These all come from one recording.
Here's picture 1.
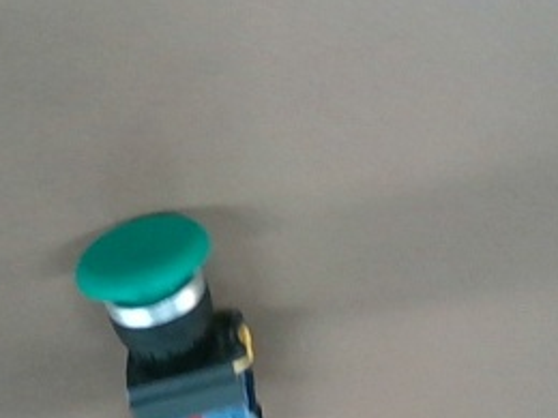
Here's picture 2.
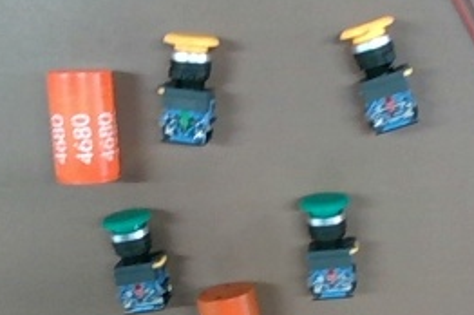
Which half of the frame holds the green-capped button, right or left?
Right
